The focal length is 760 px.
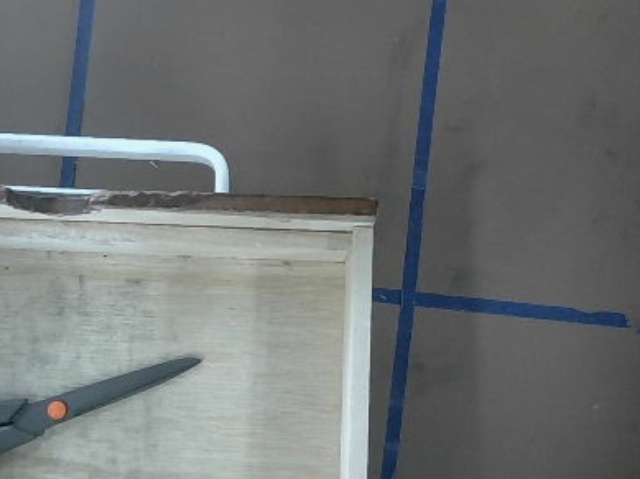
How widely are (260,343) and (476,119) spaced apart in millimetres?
233

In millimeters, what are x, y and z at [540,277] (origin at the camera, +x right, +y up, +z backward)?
(153, -26, -532)

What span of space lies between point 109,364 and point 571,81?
36.3 centimetres

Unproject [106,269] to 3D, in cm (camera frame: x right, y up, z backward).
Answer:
(-11.8, -1.6, -41.8)

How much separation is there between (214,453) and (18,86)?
0.969 feet

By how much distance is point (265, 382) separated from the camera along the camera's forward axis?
0.41 metres

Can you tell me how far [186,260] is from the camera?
41.8cm

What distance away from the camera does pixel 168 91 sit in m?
0.53

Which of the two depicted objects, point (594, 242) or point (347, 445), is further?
point (594, 242)

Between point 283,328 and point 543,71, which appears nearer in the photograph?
point 283,328

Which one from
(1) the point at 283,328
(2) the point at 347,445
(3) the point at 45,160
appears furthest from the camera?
(3) the point at 45,160

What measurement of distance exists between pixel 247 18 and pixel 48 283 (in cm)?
23.4

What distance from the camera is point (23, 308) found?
0.41 metres

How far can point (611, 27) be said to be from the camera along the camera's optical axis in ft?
1.77

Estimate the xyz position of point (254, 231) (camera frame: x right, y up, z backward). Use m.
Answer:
(-0.034, 0.004, -0.388)

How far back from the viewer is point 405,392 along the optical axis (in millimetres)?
527

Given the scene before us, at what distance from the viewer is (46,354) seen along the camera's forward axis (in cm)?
41.0

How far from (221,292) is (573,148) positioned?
0.28 m

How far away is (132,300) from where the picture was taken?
0.41 metres

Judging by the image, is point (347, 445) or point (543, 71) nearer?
point (347, 445)

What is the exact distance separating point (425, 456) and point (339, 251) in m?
0.20

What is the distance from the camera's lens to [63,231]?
1.270ft

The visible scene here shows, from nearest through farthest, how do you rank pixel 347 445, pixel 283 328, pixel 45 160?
pixel 347 445 < pixel 283 328 < pixel 45 160
